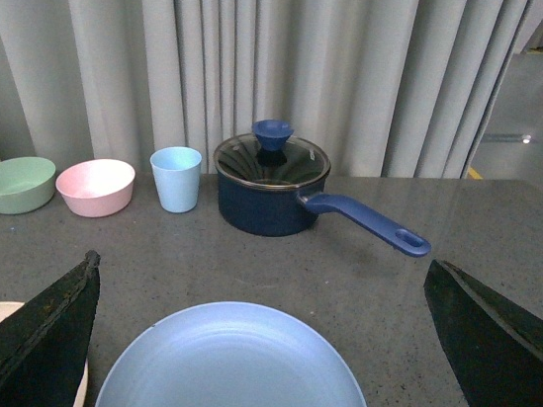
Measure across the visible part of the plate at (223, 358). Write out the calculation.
Physical size ≈ 20.5 cm
Edge pixels: (119, 358), (341, 358)
Size in pixels = 341 - 119 = 222 px
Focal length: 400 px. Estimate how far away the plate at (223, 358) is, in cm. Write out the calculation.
Distance from the camera = focal length * physical size / size in pixels = 400 * 20.5 / 222 = 36.9 cm
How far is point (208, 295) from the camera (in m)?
0.465
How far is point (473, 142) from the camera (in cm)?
67.6
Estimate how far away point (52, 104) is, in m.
0.663
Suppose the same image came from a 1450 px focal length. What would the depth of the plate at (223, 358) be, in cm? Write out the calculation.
Distance from the camera = focal length * physical size / size in pixels = 1450 * 20.5 / 222 = 133.9 cm
